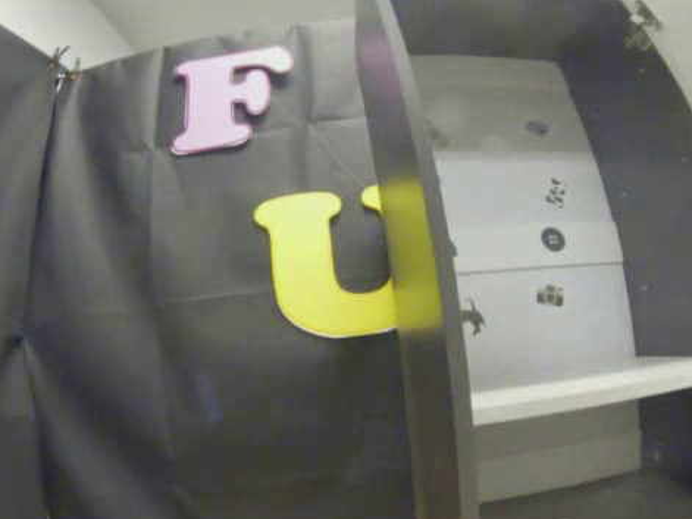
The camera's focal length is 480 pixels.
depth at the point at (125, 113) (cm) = 104.8
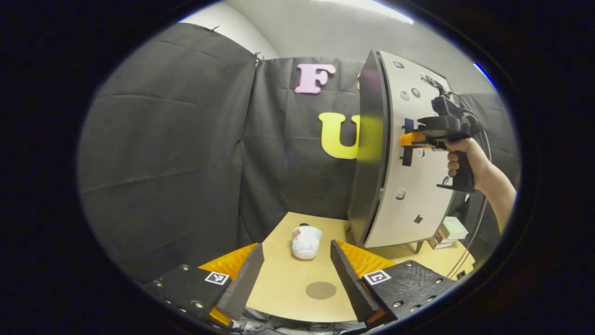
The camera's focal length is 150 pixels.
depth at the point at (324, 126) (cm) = 92.8
